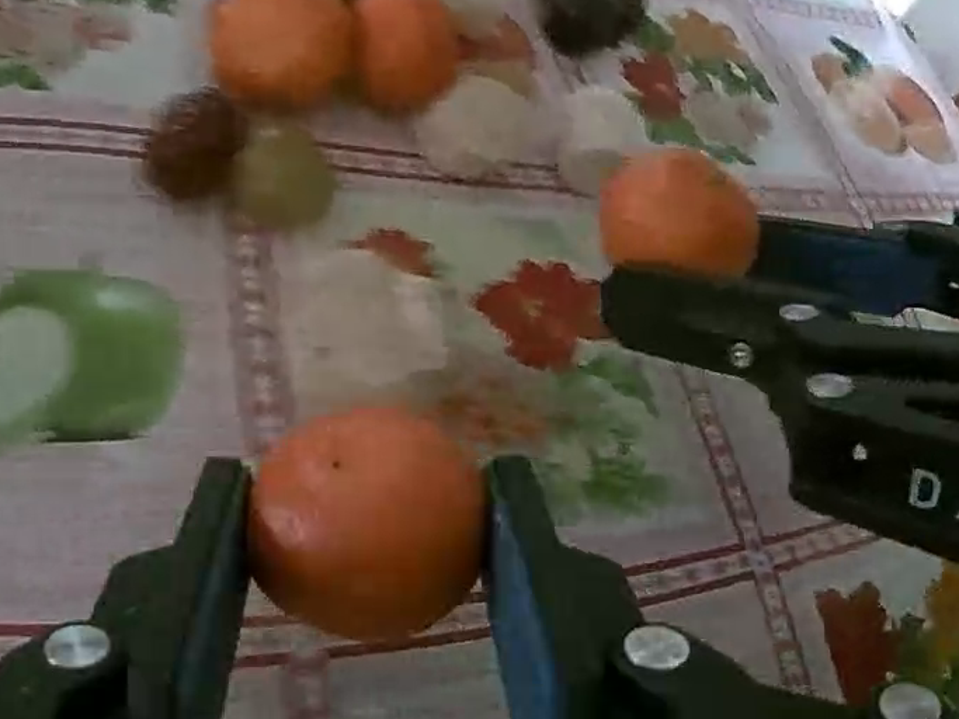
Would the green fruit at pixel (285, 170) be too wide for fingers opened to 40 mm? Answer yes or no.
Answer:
No.
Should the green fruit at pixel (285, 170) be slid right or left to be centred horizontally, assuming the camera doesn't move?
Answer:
Right.
